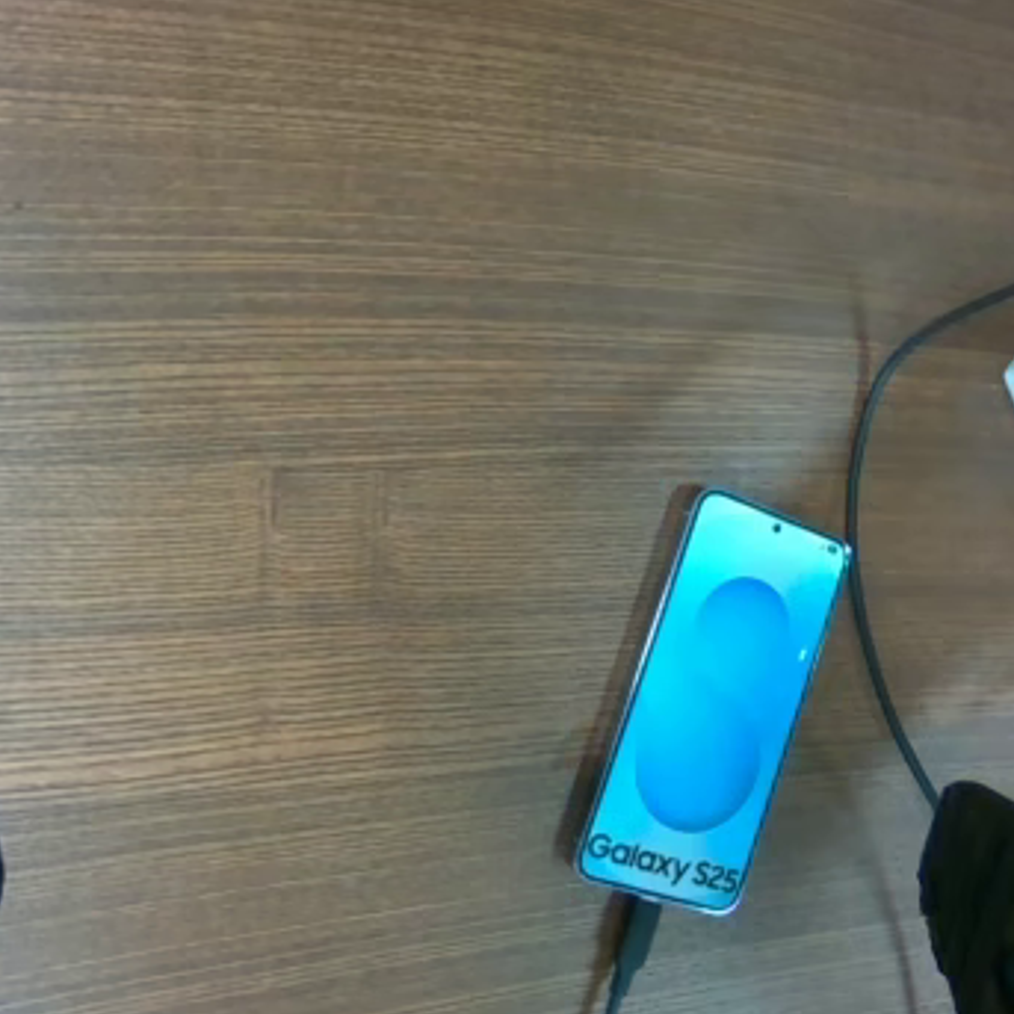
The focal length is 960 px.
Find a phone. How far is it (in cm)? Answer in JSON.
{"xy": [737, 634], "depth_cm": 34.9}
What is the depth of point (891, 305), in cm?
37.7
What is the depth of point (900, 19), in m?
0.37
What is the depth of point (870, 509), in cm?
37.7
